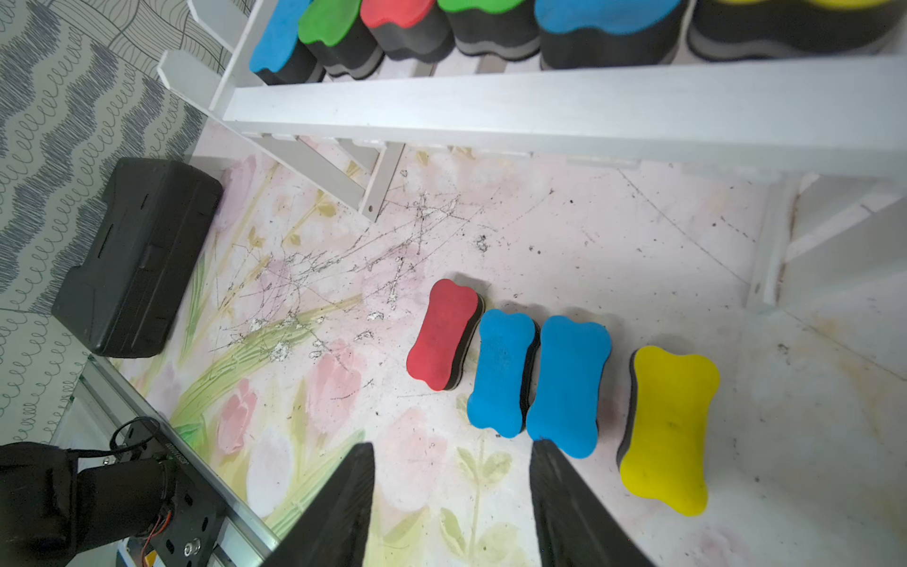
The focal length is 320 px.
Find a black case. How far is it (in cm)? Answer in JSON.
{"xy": [133, 255], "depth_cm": 37.2}
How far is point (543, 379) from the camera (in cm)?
19.0
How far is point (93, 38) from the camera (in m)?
0.431
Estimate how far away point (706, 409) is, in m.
0.155
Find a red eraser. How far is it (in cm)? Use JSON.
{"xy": [443, 337], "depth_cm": 22.6}
